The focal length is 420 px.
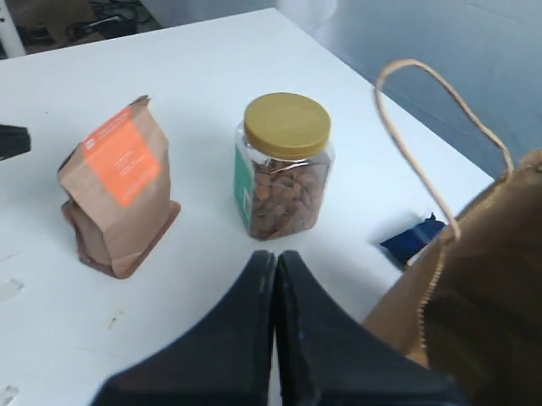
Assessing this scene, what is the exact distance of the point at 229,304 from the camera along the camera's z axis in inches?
3.33

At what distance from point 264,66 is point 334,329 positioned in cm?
77.7

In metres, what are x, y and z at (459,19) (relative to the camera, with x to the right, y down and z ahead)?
(0.363, -0.321, 0.810)

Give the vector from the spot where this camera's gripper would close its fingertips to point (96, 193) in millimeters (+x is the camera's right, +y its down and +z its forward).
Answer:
(-166, -27, 276)

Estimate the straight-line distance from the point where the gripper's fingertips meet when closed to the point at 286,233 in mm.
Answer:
412

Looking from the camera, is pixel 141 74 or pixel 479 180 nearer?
pixel 479 180

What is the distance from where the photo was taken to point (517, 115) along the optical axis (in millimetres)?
774

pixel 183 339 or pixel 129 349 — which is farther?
pixel 129 349

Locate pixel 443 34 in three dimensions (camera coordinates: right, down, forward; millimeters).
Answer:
(347, -304, 844)

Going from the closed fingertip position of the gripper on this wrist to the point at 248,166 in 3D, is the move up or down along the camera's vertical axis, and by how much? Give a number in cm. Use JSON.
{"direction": "up", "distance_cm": 5.5}

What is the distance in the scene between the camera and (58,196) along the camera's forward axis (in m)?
0.55

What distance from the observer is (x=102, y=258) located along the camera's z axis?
45.9 centimetres

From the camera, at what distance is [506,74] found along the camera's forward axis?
2.533ft

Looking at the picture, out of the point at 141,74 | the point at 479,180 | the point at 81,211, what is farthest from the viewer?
the point at 141,74

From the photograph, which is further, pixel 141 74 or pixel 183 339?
pixel 141 74

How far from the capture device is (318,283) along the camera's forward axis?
0.09 meters

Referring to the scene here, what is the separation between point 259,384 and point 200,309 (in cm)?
42.6

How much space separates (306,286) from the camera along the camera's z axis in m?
0.09

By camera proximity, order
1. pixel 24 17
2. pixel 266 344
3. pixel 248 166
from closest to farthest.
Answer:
pixel 266 344 < pixel 248 166 < pixel 24 17

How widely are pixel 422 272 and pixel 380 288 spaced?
295 millimetres

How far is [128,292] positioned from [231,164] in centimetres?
23.5

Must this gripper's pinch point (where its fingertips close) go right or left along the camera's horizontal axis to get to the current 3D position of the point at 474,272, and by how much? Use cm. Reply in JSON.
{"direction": "right", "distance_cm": 18.4}

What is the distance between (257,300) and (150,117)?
39.4cm

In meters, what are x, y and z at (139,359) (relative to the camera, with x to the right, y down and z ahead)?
(-0.130, 0.173, 0.418)

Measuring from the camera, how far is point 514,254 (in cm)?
34.4

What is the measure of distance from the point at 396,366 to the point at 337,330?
1.5cm

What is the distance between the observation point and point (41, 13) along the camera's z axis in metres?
2.37
